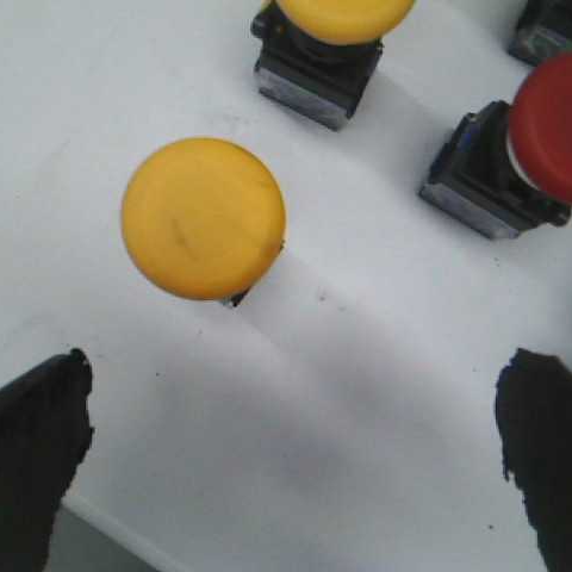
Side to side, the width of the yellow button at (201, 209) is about 0.038m.
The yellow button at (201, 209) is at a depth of 0.135m.
